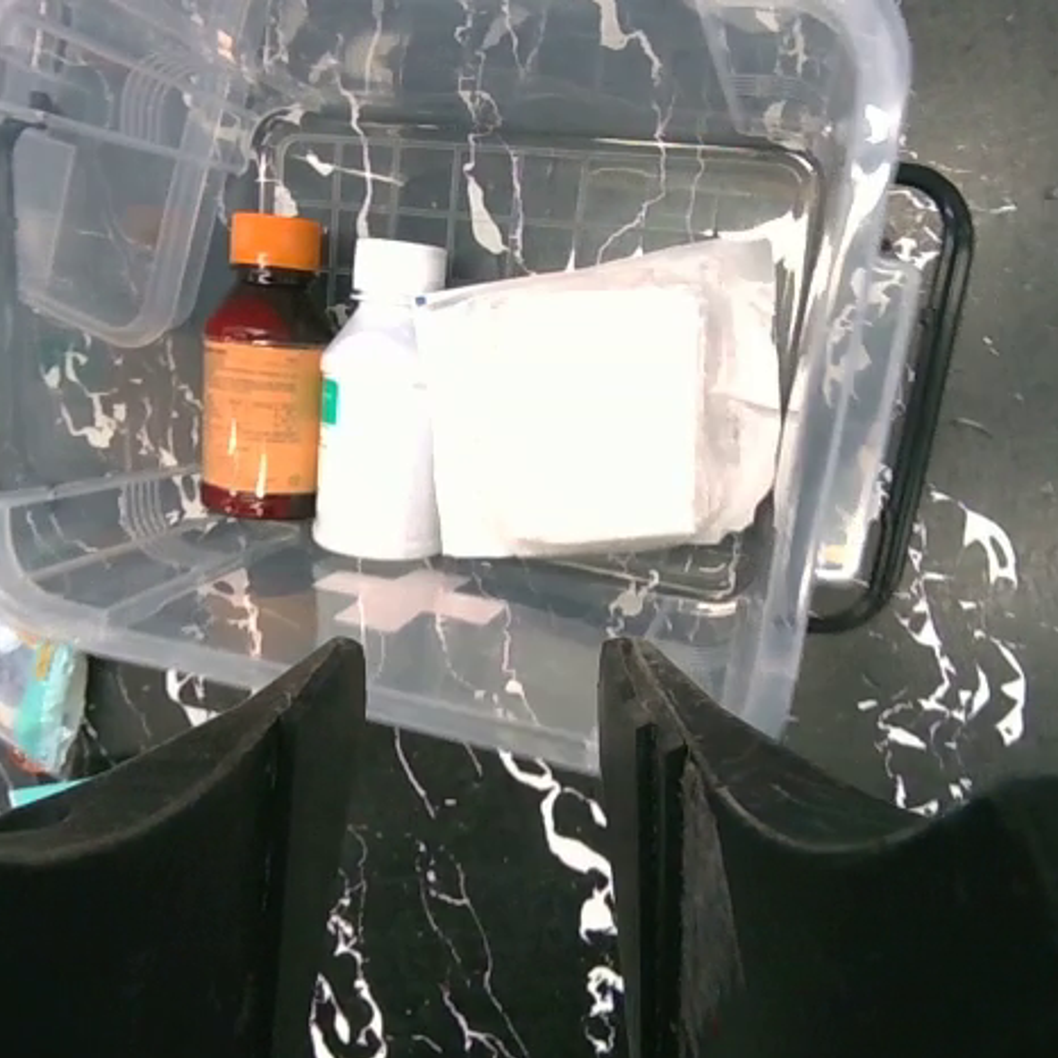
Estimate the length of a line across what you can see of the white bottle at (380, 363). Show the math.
Physical size ≈ 9.9 cm
Edge pixels: (376, 559), (383, 241)
Apparent size = √((383 - 376)² + (559 - 241)²) = 318 px
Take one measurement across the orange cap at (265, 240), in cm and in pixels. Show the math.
Physical size ≈ 2.8 cm
Edge pixels: (233, 237), (321, 246)
Apparent size = √((321 - 233)² + (246 - 237)²) = 88 px
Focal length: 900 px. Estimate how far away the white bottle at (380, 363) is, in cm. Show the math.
Depth = focal length × physical size / apparent size = 900 × 9.9 / 318 = 28.0 cm
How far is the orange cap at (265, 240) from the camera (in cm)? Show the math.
Depth = focal length × physical size / apparent size = 900 × 2.8 / 88 = 28.6 cm
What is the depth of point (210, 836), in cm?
7.6
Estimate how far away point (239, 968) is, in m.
0.084
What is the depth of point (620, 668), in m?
0.126
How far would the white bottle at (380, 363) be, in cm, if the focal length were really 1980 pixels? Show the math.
Depth = focal length × physical size / apparent size = 1980 × 9.9 / 318 = 61.6 cm
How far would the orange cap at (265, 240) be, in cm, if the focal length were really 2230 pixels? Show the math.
Depth = focal length × physical size / apparent size = 2230 × 2.8 / 88 = 71.0 cm
